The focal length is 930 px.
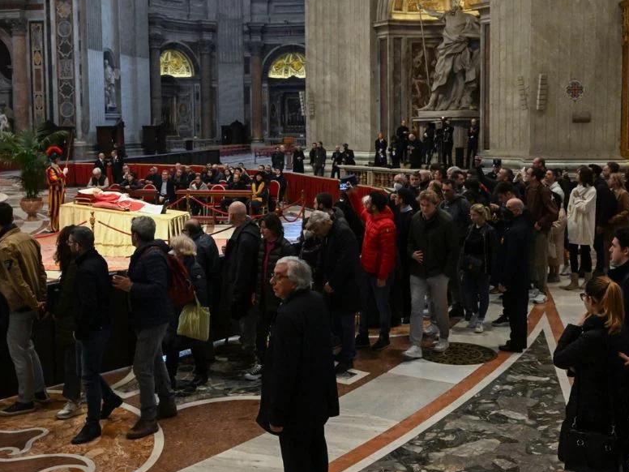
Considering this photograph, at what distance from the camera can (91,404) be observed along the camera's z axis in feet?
23.1

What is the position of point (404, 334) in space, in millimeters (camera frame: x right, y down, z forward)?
(996, 1096, 10334)

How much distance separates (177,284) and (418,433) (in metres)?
2.37

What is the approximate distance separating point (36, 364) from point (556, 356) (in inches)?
186

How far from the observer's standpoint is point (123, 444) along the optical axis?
6937mm

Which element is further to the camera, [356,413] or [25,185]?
[25,185]

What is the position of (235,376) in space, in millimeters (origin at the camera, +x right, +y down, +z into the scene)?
(-745, 1325, 8737)

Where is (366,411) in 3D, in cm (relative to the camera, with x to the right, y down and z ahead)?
(43, 144, 762)

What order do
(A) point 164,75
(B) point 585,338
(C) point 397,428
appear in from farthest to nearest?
(A) point 164,75 > (C) point 397,428 > (B) point 585,338

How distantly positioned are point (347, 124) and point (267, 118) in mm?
23251

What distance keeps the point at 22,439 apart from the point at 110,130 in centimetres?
3329

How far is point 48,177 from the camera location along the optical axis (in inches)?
738

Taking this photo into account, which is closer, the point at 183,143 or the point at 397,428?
the point at 397,428

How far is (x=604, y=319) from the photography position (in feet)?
15.5

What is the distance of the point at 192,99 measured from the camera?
50.0 meters

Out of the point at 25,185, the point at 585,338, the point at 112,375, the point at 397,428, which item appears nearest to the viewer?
the point at 585,338

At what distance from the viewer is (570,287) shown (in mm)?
12926

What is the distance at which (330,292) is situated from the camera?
8.42m

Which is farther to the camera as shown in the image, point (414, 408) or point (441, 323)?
point (441, 323)

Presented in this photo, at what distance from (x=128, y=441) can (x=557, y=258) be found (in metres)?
8.30

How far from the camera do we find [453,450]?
6.72m

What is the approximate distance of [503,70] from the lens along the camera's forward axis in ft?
71.8

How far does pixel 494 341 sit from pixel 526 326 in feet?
1.65
